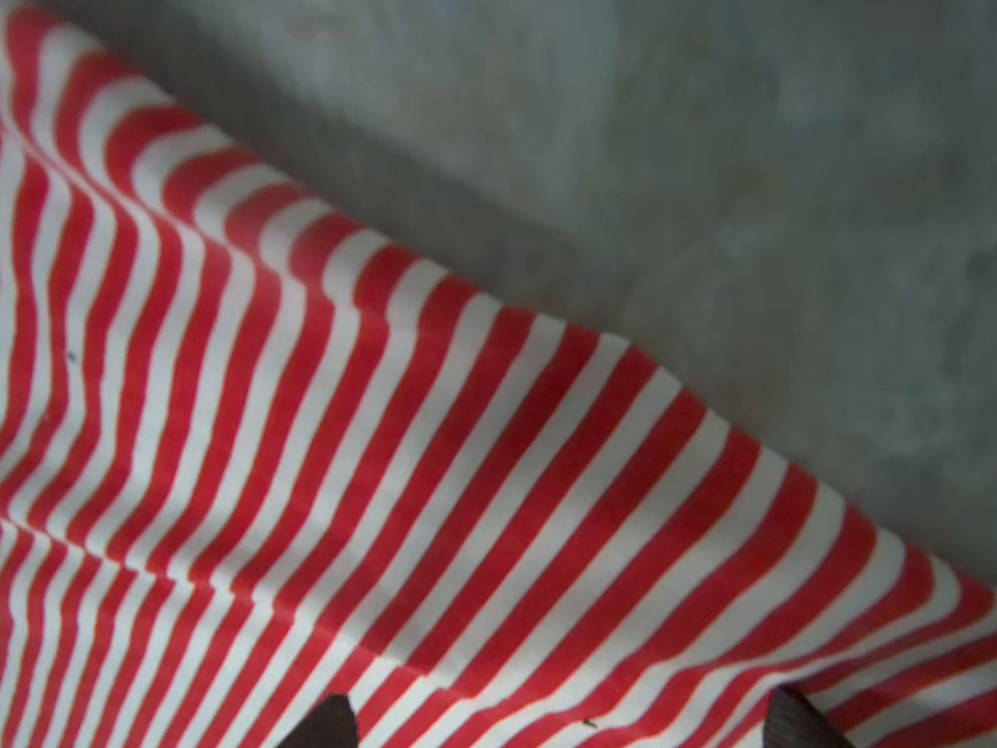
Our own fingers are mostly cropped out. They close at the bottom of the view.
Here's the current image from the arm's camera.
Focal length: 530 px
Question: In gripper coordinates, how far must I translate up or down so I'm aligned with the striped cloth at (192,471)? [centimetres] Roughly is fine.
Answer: 3 up

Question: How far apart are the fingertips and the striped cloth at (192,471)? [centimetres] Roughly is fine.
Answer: 8

